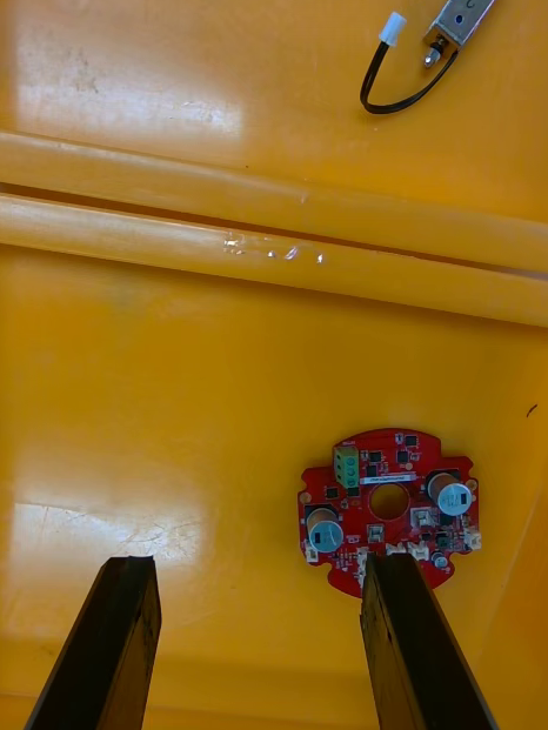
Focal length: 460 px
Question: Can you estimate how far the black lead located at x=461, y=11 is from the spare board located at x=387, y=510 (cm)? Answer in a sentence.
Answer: A straight line from the spare board located at x=387, y=510 to the black lead located at x=461, y=11 would be 21.8 cm long.

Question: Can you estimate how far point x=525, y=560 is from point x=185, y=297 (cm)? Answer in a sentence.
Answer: A straight line from point x=185, y=297 to point x=525, y=560 would be 22.4 cm long.

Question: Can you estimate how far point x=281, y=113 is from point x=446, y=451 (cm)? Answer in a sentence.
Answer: A straight line from point x=446, y=451 to point x=281, y=113 would be 17.7 cm long.

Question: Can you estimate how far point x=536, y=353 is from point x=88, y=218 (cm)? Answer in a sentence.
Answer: A straight line from point x=88, y=218 to point x=536, y=353 would be 20.6 cm long.

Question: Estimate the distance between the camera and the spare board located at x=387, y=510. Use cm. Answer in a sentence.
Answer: The distance from the camera to the spare board located at x=387, y=510 is 23.8 cm.

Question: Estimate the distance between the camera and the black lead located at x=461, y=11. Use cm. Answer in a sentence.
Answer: The black lead located at x=461, y=11 lies at roughly 16.8 cm from the camera.

